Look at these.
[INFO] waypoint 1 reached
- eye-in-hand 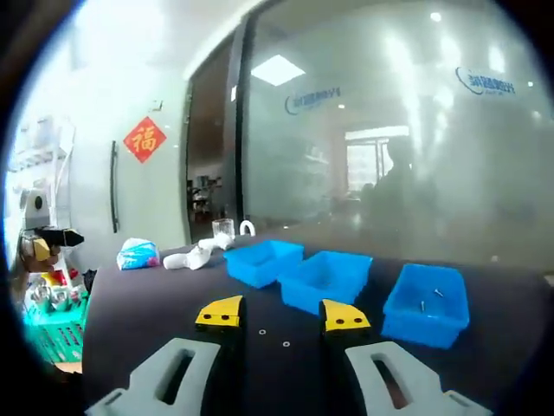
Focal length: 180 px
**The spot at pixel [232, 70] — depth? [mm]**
780 millimetres

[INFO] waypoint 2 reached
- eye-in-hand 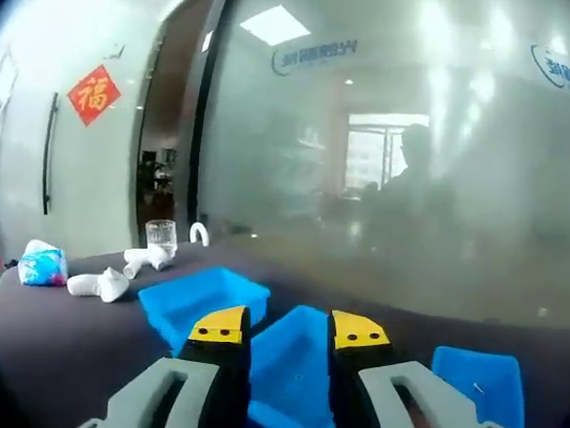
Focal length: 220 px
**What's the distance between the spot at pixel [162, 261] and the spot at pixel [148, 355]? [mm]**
261 millimetres

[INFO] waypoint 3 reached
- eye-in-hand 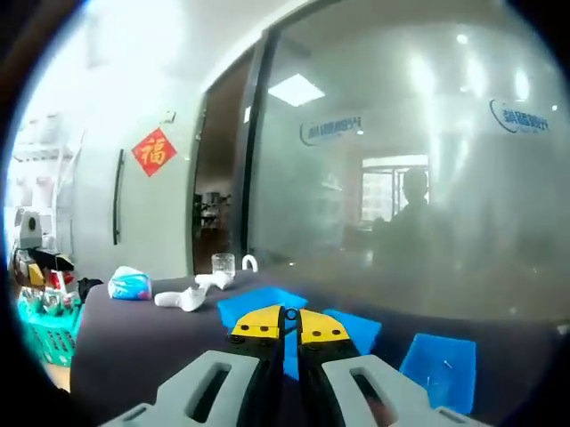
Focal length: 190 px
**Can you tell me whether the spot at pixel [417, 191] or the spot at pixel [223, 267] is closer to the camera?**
The spot at pixel [417, 191]

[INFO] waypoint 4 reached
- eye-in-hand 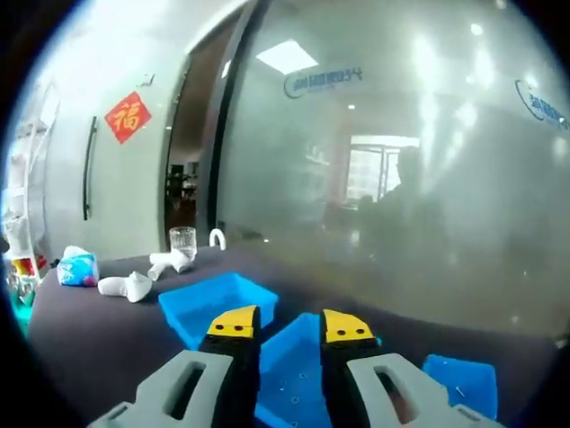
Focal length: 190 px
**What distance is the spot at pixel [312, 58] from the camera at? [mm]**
410 millimetres

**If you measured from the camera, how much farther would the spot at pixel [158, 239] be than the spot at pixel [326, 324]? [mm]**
1252 millimetres

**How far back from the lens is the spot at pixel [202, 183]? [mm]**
689 millimetres

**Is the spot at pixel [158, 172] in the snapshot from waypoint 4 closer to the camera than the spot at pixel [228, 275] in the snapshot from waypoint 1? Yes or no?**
No

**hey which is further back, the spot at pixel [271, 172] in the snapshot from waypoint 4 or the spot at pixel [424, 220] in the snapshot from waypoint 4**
The spot at pixel [271, 172] in the snapshot from waypoint 4

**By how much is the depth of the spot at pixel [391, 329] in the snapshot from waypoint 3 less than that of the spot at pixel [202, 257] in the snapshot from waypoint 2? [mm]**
214 millimetres

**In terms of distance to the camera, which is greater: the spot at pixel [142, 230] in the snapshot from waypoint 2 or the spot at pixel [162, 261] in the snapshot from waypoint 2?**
The spot at pixel [142, 230] in the snapshot from waypoint 2

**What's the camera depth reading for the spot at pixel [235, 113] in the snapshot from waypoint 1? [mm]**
788 millimetres

